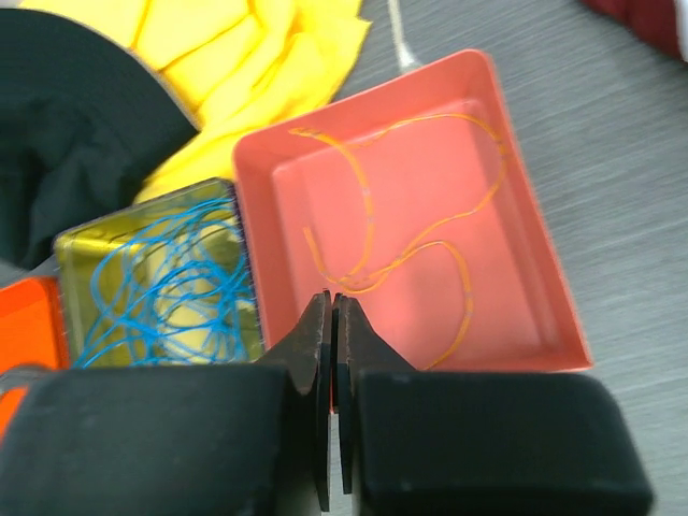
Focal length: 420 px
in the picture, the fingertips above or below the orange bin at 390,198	Below.
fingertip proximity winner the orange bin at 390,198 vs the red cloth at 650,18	The orange bin.
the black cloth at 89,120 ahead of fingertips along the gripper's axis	22.0 cm.
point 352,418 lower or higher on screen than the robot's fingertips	Lower.
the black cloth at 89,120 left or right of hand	Left.
